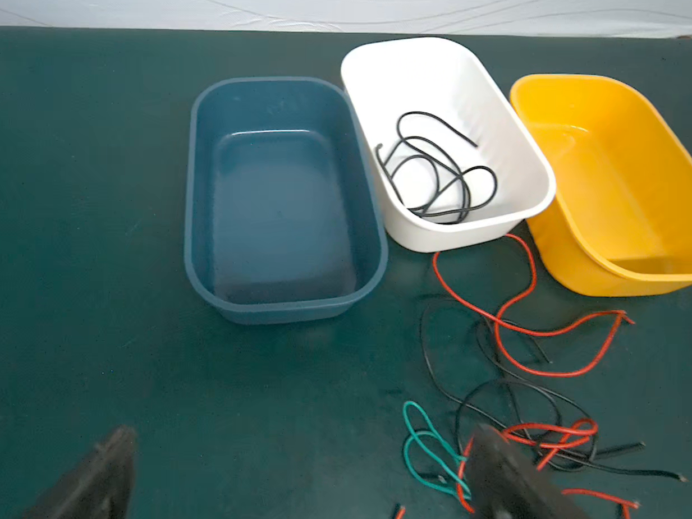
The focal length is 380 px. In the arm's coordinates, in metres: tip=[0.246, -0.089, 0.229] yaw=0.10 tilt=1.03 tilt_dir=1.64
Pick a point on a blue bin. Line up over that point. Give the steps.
Blue bin: at (284, 227)
Where the gripper would land: (273, 479)
Offset right in the image ≈ 0.005 m
Offset up in the image ≈ 0.207 m
Image right, in the arm's axes = (cos(yaw), sin(yaw)) = (cos(0.10), sin(0.10)) = (0.995, 0.100)
Image up, in the arm's axes = (-sin(yaw), cos(yaw)) = (-0.100, 0.995)
Move = offset right * image right + offset up * image up = 0.005 * (0.995, 0.100) + 0.207 * (-0.100, 0.995) = (-0.016, 0.206) m
Goal = tip + move = (0.246, -0.089) + (-0.016, 0.206) = (0.230, 0.117) m
Length of the move = sqrt((-0.016)^2 + 0.206^2) = 0.207 m
Lined up to begin with (within 0.02 m)? 0.207 >= 0.02, so no
